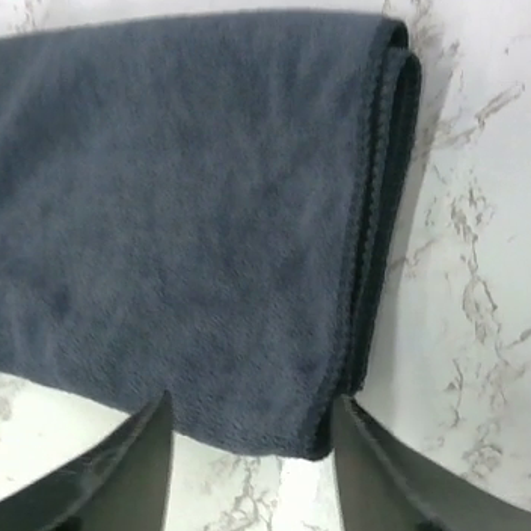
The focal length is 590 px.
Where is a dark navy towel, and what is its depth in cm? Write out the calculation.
Pixel: (138, 210)
Edge pixels: (107, 403), (155, 20)
Apparent size = √((155 − 107)² + (403 − 20)²) = 386 px
Real size ≈ 17.4 cm
Depth = focal length × real size / apparent size = 590 × 17.4 / 386 = 26.6 cm
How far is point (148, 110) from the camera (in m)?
0.268
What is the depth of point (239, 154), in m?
0.246
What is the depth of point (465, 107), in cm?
21.6
